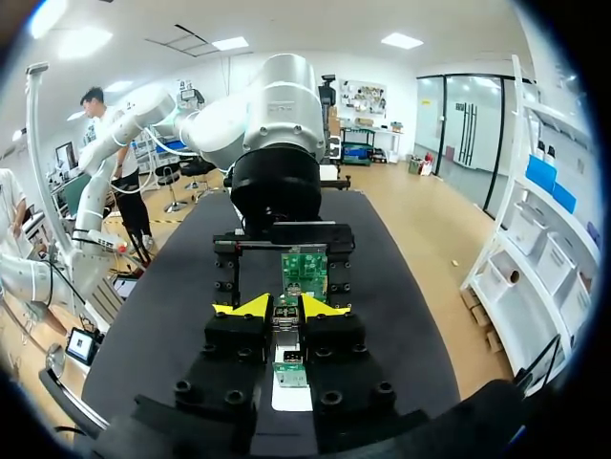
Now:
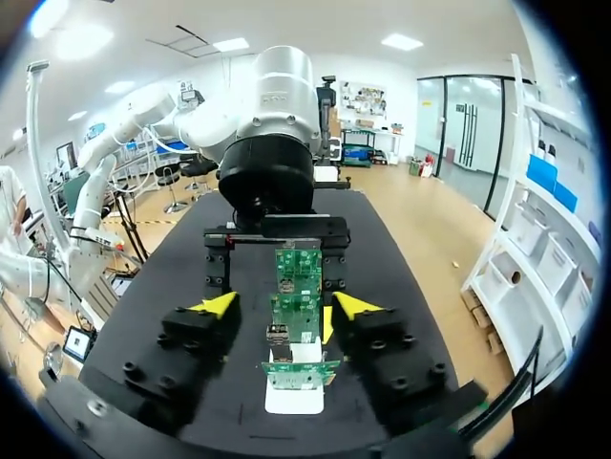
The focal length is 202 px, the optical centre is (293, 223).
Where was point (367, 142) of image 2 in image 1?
[366, 141]
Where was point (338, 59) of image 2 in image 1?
[337, 58]
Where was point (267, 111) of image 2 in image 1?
[274, 121]
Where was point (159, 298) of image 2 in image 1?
[166, 301]
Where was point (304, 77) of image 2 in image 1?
[307, 86]
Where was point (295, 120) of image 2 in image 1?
[301, 129]
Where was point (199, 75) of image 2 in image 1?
[198, 73]
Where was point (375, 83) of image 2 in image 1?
[375, 82]
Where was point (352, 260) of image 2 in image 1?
[356, 263]
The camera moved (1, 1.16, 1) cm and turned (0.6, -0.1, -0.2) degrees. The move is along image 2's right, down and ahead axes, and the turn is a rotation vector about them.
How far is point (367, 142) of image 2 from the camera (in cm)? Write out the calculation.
Match in image 1: (366, 141)
Lens distortion: too large to triangulate
Estimated depth ≈ 392.9 cm
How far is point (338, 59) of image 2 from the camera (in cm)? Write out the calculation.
Match in image 1: (337, 58)
Lens distortion: too large to triangulate
Estimated depth ≈ 311.4 cm
